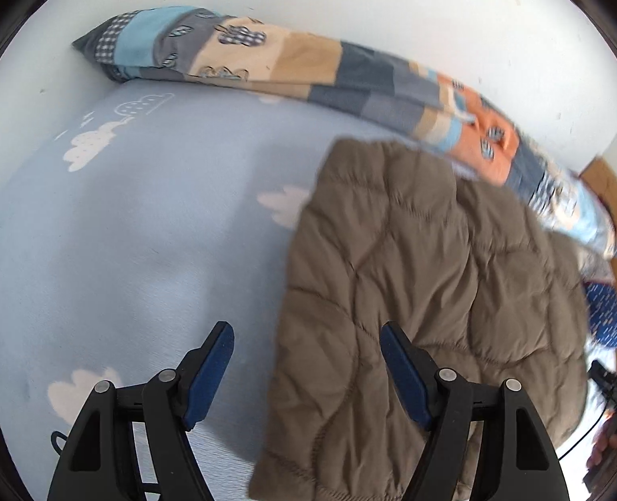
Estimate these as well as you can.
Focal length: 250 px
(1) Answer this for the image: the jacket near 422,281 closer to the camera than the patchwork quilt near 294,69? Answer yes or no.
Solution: Yes.
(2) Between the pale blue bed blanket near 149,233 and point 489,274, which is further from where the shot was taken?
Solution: The pale blue bed blanket near 149,233.
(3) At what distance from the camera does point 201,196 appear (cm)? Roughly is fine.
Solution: ~25 centimetres.
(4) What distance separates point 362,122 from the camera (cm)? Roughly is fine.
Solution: ~44 centimetres.
